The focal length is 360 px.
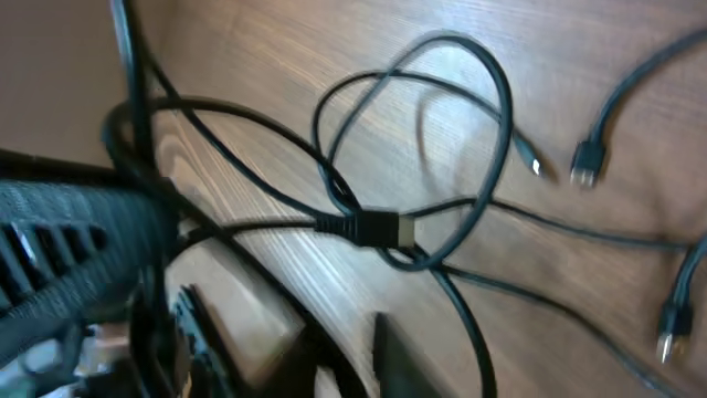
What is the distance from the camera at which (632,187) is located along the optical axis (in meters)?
0.210

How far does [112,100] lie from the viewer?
70.6 cm

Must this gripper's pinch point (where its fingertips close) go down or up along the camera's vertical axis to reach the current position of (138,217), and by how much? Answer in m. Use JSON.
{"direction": "up", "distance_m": 0.030}

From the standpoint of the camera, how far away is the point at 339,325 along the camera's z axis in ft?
1.154

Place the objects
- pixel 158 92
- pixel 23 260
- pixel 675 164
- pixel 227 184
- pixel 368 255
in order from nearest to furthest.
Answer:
1. pixel 23 260
2. pixel 675 164
3. pixel 368 255
4. pixel 227 184
5. pixel 158 92

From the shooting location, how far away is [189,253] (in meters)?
0.569

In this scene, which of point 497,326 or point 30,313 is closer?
point 30,313

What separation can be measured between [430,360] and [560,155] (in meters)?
0.183

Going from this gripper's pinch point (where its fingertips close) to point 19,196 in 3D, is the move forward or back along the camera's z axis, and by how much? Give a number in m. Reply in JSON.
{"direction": "back", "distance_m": 0.019}

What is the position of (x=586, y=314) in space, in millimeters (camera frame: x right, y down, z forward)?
(147, 72, 220)

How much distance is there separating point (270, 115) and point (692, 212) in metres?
0.401

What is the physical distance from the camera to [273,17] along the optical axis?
0.460 m

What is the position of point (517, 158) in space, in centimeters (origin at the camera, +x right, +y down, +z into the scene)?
(11.9, -2.8, 25.3)

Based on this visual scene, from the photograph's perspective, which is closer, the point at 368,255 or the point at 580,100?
the point at 580,100

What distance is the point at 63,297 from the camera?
0.270ft

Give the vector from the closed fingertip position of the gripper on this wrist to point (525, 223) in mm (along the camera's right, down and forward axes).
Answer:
(122, -17, 152)

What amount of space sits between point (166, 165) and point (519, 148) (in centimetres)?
60.5

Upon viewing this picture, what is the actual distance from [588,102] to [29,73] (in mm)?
812

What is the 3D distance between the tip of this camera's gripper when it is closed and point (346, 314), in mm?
264

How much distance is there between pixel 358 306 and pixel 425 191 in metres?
0.127

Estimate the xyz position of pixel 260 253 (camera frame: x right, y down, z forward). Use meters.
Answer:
(-0.111, 0.069, 0.445)

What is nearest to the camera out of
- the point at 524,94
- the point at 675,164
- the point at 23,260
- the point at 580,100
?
the point at 23,260

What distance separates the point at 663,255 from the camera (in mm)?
199

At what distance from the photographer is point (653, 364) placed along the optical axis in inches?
7.81

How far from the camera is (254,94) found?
476 mm

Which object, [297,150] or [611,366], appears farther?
[297,150]

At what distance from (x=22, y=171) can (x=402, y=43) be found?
30.4cm
